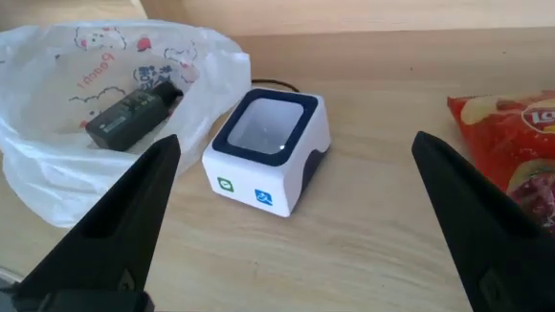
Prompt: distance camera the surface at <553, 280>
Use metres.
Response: Around 0.065 m.

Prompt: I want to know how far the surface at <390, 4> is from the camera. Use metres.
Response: I'd say 0.463 m.

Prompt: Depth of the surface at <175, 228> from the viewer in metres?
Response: It's roughly 0.313 m from the lens.

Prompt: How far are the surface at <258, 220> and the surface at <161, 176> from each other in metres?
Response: They're about 0.205 m apart.

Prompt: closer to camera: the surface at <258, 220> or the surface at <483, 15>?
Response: It looks like the surface at <258, 220> is nearer.

